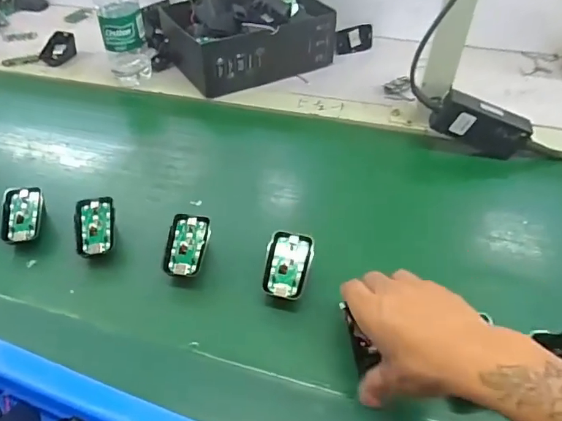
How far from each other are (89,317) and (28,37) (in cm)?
70.4

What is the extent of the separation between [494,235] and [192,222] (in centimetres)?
53.9

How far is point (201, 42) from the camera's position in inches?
26.80

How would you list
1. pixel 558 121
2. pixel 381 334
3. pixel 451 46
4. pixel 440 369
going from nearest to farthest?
pixel 440 369
pixel 381 334
pixel 451 46
pixel 558 121

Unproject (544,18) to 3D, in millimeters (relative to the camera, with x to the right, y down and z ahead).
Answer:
(426, -314, 800)

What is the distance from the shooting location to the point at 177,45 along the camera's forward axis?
76.6 centimetres

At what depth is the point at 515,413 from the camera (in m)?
0.28

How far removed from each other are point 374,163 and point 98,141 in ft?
1.35

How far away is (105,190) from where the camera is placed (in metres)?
0.59

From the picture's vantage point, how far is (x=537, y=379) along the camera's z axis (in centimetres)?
28.3

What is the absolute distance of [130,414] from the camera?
263mm

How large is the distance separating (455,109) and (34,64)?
0.70 meters

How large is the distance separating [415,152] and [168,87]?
40.4cm

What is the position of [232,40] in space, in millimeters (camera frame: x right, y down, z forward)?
(-73, -252, 689)

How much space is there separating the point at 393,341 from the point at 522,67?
2.081ft

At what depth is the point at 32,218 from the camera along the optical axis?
20.71 inches

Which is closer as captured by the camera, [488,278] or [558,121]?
[558,121]

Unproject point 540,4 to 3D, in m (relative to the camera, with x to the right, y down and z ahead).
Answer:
(0.417, -0.334, 0.792)

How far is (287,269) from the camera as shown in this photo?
48.2 centimetres

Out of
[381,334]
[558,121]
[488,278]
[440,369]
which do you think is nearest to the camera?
[440,369]

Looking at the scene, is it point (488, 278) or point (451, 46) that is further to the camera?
point (488, 278)

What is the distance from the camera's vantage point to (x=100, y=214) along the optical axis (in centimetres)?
51.9

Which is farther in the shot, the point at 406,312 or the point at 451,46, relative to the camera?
the point at 451,46
